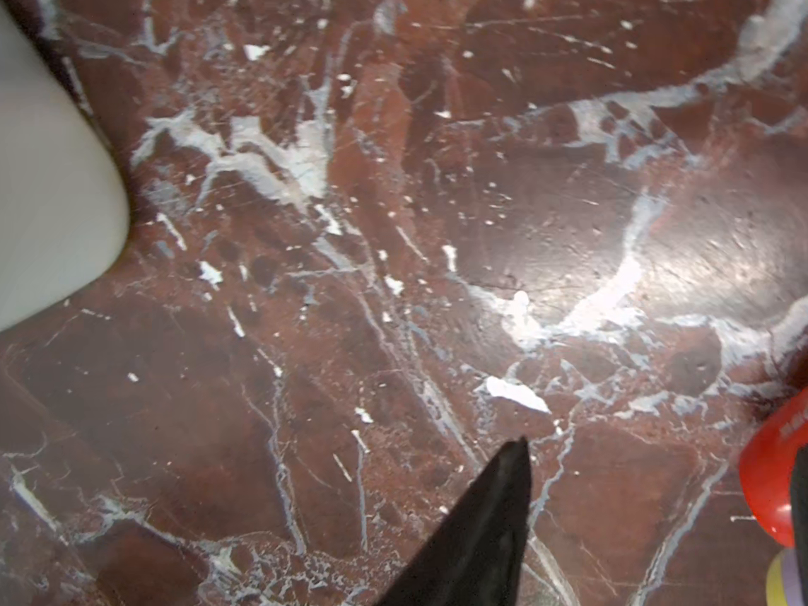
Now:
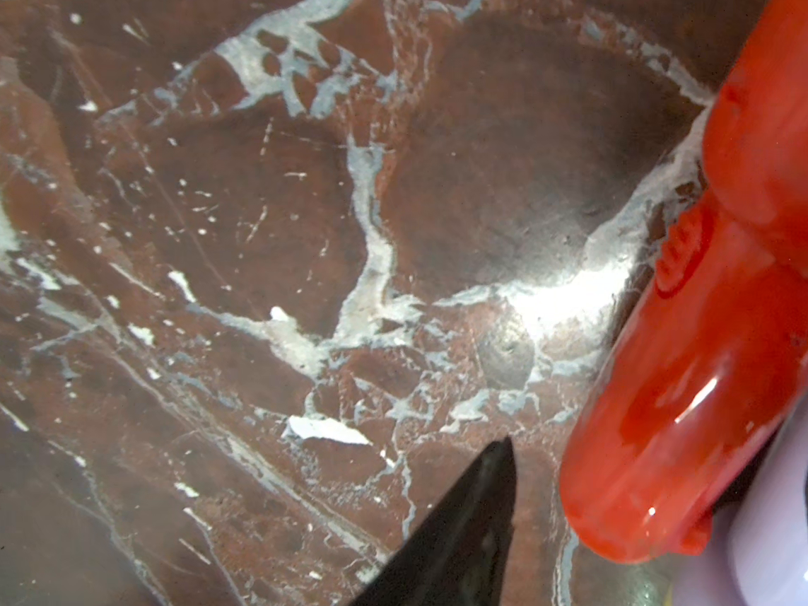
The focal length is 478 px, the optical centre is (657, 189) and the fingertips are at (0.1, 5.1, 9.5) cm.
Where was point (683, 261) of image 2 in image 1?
out of view
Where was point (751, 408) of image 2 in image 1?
out of view
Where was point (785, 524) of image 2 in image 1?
out of view
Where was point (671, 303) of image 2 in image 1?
out of view
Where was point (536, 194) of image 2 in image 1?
[770, 262]
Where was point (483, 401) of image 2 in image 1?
[660, 400]
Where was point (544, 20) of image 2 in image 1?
out of view
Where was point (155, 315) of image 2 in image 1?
[413, 274]
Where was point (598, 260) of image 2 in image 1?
[798, 317]
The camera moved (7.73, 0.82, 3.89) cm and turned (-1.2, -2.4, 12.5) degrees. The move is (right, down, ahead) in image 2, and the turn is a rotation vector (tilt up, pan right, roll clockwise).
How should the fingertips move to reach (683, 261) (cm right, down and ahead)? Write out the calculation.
Match in image 1: out of view, so can't triangulate
Estimated depth ≈ 8.7 cm
Right of the camera = (x - centre x) × depth / focal length = (683 - 657) × 8.7 / 478 = 0.5 cm
Down from the camera = (y - centre y) × depth / focal length = (261 - 189) × 8.7 / 478 = 1.3 cm
Offset = (right, down, depth) - fingertips = (0.5, 1.3, 8.7) - (0.1, 5.1, 9.5) = (0.4, -3.8, -0.8) cm
If I closed now, would that point be between the fingertips? no
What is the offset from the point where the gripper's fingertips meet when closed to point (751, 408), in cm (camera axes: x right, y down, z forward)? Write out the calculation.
Match in image 1: out of view, so can't triangulate
Estimated depth ≈ 8.7 cm
Right of the camera ≈ 1.7 cm
Down from the camera ≈ 3.7 cm
Offset = (right, down, depth) - fingertips = (1.7, 3.7, 8.7) - (0.1, 5.1, 9.5) = (1.6, -1.4, -0.8) cm
If I closed now, would that point be between the fingertips? maybe
